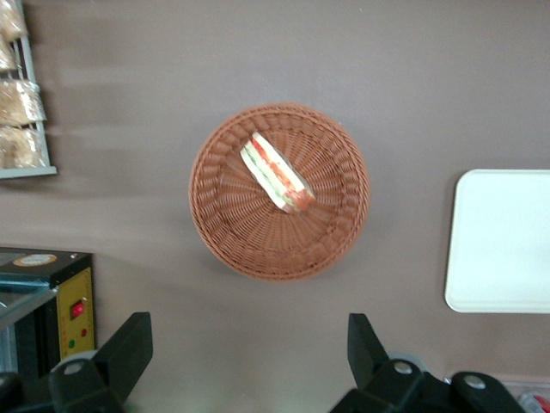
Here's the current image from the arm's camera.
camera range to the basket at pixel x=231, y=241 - 59.1 cm
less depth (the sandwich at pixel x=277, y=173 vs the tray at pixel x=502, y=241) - The sandwich
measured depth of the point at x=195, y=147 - 58.4 cm
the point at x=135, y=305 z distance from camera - 64.1 cm
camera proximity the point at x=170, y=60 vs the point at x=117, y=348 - The point at x=117, y=348
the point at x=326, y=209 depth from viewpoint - 58.6 cm
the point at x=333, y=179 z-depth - 57.5 cm
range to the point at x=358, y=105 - 56.7 cm
